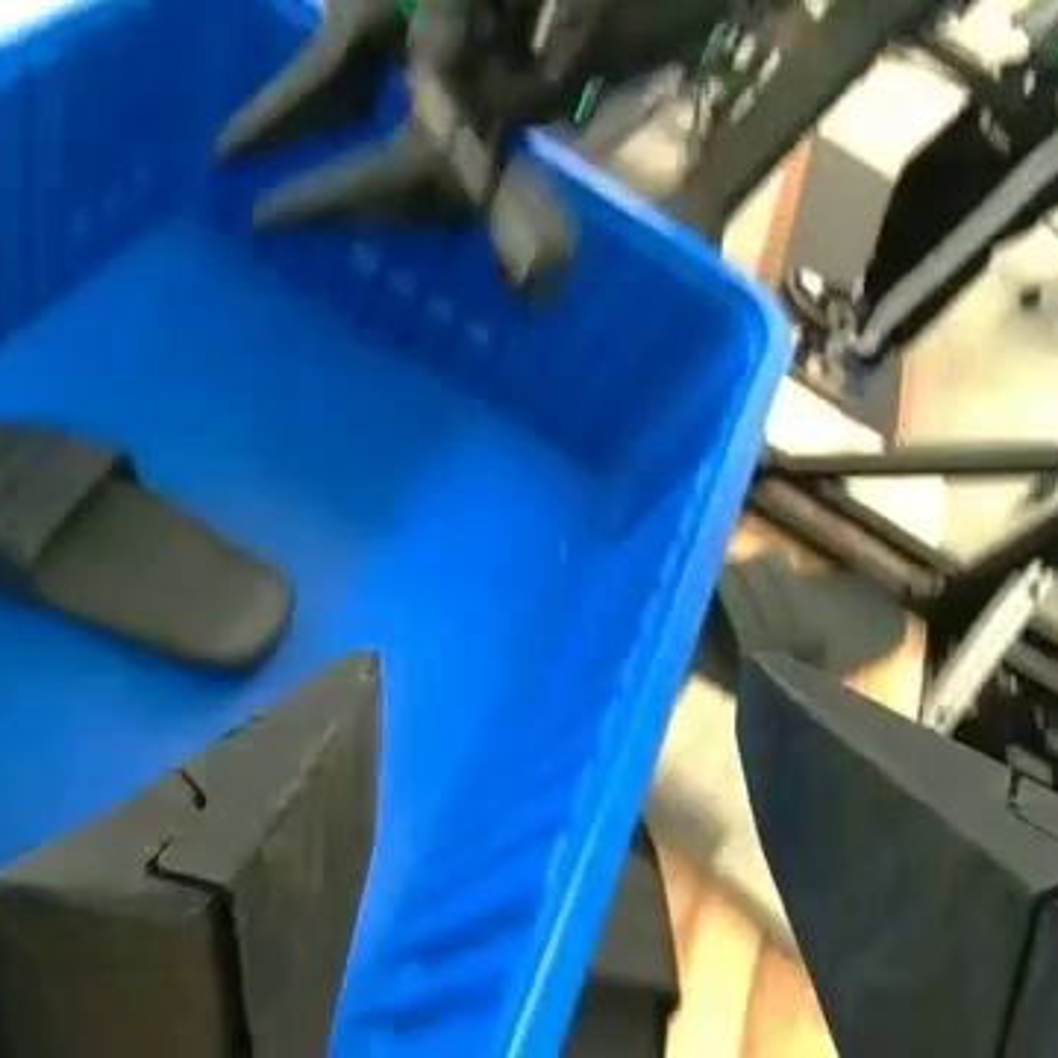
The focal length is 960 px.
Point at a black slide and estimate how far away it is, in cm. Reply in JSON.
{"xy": [7, 501], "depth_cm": 50.6}
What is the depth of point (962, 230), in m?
1.964
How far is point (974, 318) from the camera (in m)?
2.931
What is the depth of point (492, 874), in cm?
42.8
